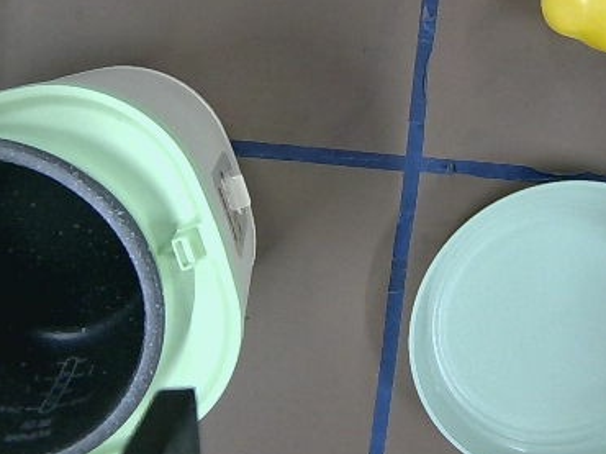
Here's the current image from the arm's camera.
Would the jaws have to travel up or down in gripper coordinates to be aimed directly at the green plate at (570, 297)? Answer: Move down.
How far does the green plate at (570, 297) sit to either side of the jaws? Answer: Probably 4.6 in to the right.
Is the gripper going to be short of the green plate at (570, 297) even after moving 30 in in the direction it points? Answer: No.
